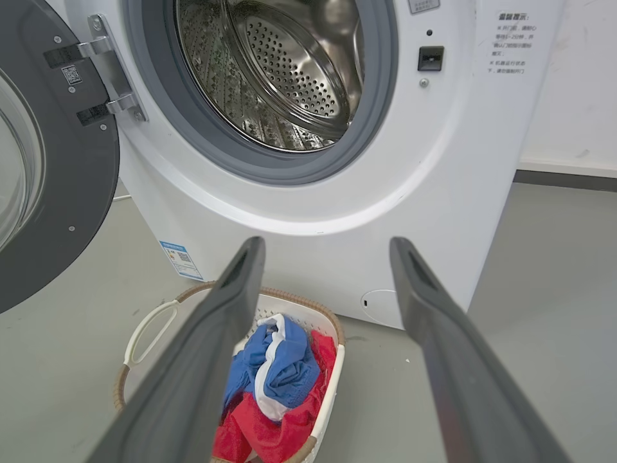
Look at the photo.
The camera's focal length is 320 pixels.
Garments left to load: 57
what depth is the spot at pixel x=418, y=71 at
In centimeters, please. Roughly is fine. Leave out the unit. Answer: 31
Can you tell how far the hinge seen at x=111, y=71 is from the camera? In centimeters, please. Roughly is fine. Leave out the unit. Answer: 43
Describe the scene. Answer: A white front-loading washing machine stands on a grey floor with its round door swung open to the left, showing an empty-looking metal drum. In front of it is a white basket with a tan rim holding red, blue and white clothes. Two grey gripper fingers reach in from the bottom of the view.
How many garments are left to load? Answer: 57 garments
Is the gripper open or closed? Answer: The gripper is open, with a wide gap between its fingers.
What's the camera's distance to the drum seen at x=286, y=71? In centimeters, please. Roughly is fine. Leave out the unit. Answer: 74
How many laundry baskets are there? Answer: One basket
